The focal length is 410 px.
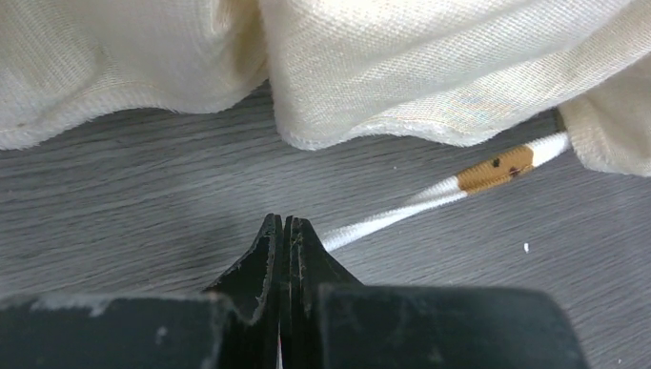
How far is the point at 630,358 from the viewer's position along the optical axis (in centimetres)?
27.0

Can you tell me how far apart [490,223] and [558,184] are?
2.41 inches

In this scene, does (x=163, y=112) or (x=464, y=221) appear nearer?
(x=163, y=112)

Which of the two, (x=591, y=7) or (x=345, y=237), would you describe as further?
(x=345, y=237)

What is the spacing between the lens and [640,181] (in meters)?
0.30

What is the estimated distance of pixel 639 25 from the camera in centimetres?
11.3

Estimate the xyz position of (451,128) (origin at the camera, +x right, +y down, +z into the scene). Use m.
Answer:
(0.042, -0.019, 0.142)

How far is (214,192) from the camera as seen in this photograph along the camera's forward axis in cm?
17.9

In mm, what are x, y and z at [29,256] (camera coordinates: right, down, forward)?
(-112, 27, 147)

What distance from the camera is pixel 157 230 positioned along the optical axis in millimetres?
167

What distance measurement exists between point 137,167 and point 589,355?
0.27 meters

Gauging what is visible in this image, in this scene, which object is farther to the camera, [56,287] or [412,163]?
[412,163]

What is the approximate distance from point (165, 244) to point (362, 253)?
0.303 ft

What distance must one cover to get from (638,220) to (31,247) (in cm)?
35.1

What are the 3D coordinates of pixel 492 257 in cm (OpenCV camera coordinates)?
(9.2, 4.1, 23.6)

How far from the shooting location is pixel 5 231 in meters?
0.14

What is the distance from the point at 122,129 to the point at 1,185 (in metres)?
0.05

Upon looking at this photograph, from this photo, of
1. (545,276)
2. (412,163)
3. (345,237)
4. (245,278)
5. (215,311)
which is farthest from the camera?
(545,276)

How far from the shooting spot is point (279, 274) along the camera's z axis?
92mm

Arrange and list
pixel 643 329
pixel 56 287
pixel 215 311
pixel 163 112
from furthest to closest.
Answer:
pixel 643 329 > pixel 163 112 > pixel 56 287 > pixel 215 311

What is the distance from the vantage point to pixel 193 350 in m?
0.03

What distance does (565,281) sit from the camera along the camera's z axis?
256mm

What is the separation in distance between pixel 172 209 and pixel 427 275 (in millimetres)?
131
